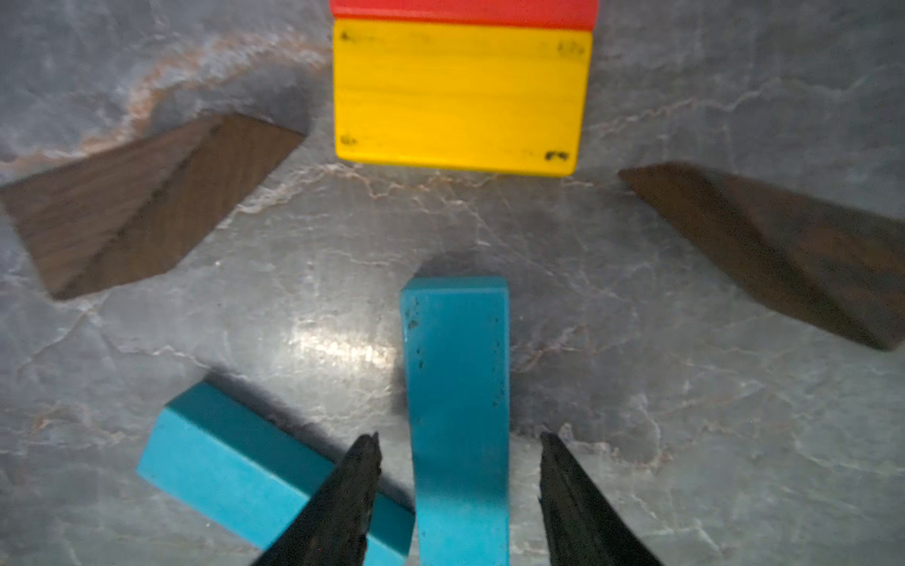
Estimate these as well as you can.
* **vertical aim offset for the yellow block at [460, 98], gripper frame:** 9 centimetres up
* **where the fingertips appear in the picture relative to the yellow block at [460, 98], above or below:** below
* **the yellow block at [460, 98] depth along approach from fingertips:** 2 centimetres
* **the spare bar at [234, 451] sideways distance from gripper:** 7 centimetres to the left
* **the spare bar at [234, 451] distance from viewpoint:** 10 centimetres
